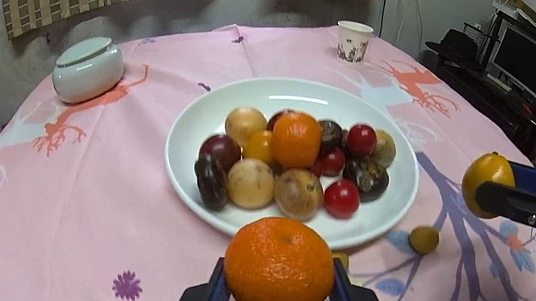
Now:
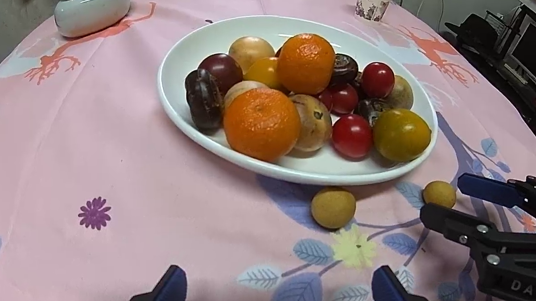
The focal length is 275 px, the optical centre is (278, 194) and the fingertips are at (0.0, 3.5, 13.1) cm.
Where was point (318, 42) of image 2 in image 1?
[304, 121]
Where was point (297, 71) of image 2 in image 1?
[288, 149]
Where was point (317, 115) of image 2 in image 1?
[309, 188]
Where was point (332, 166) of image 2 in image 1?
[327, 228]
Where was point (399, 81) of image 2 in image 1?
[381, 136]
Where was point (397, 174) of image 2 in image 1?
[384, 229]
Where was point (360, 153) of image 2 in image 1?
[350, 213]
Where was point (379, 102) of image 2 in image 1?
[364, 161]
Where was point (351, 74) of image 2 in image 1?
[336, 140]
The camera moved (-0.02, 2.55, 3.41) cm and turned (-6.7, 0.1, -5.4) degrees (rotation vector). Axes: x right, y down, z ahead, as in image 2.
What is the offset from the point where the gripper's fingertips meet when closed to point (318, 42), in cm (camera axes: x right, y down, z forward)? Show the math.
In image 1: (304, 121)
Lens distortion: too large to triangulate
Estimated depth ≈ 16.9 cm
Right of the camera ≈ 2.8 cm
Down from the camera ≈ -10.5 cm
Offset = (right, down, depth) − fingertips = (2.8, -10.5, 16.9) − (0.0, 3.5, 13.1) = (2.8, -14.0, 3.8) cm
Would the fingertips close on that exact spot? no
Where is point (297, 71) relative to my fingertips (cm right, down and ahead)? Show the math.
In image 1: (288, 149)
Lens distortion: too large to triangulate
Estimated depth ≈ 16.9 cm
Right of the camera ≈ 1.3 cm
Down from the camera ≈ -8.2 cm
Offset = (right, down, depth) − fingertips = (1.3, -8.2, 16.9) − (0.0, 3.5, 13.1) = (1.3, -11.7, 3.8) cm
Would the fingertips close on that exact spot? no
